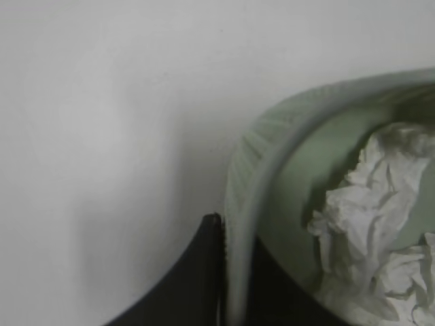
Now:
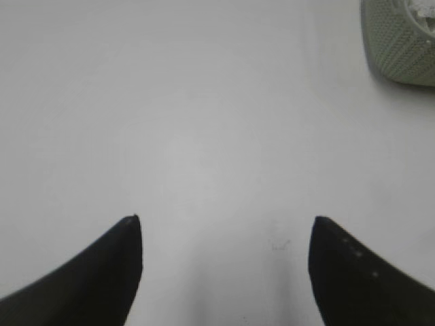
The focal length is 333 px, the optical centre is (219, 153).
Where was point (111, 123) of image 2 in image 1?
out of view
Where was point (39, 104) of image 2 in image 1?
out of view
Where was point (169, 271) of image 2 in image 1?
out of view
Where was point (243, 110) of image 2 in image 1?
out of view
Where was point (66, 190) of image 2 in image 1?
out of view
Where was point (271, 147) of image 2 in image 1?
out of view
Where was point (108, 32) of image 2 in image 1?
out of view
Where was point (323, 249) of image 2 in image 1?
on the gripper
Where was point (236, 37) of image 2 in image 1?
out of view
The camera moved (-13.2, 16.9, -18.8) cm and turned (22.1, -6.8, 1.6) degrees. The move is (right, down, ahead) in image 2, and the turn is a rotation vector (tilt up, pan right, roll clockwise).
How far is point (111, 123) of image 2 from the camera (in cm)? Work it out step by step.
In image 1: out of view, so can't triangulate
Depth ≈ 32.8 cm
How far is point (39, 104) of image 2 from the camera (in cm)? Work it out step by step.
In image 1: out of view, so can't triangulate
Depth ≈ 33.3 cm
